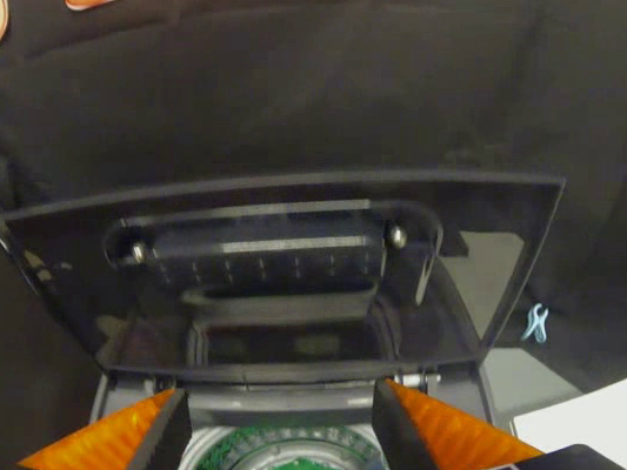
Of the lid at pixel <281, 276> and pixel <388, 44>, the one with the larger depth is pixel <388, 44>.
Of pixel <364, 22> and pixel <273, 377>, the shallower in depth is pixel <273, 377>.
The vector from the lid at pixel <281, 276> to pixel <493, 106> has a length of 25.9 inches.
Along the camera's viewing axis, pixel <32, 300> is 10.3 inches out.
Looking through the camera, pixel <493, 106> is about 26.0 inches away.
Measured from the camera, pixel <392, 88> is 25.5 inches away.
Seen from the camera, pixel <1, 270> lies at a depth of 9.0 inches.
